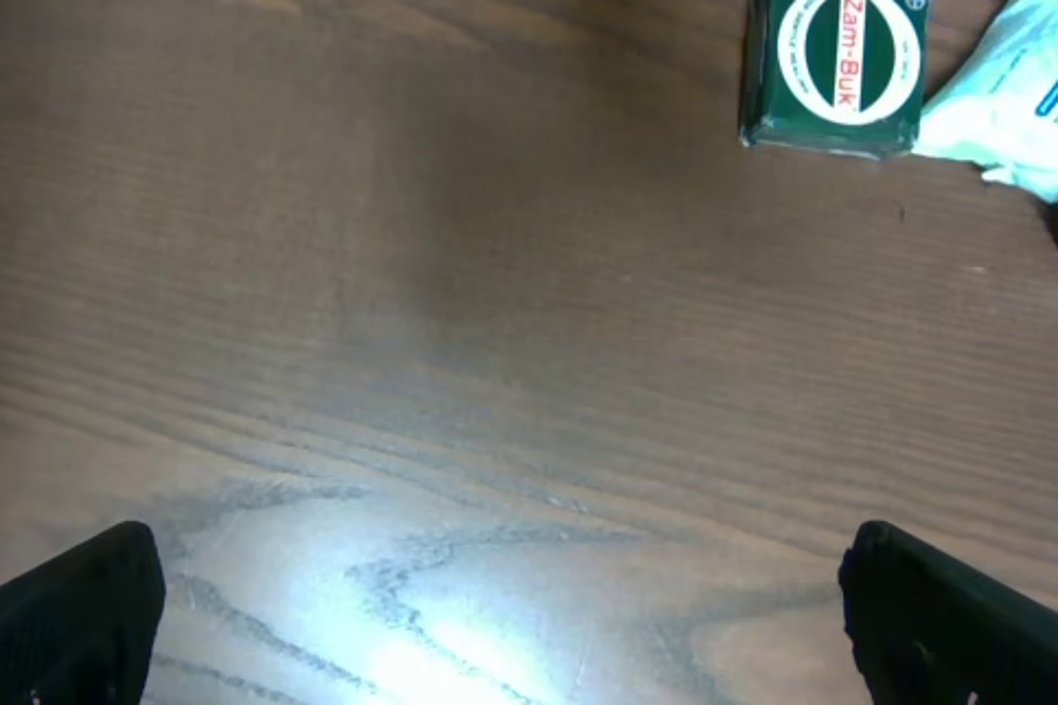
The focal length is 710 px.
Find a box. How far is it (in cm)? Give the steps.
Pixel: (837, 27)
Opposite edges: (748, 51), (922, 70)
Size in pixels = √((922 − 748)² + (70 − 51)²) = 175 px
Physical size ≈ 6.3 cm
Distance from the camera = focal length × physical size ÷ size in pixels = 710 × 6.3 ÷ 175 = 25.6 cm
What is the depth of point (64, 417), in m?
0.273
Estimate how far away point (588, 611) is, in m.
0.276
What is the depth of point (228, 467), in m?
0.274
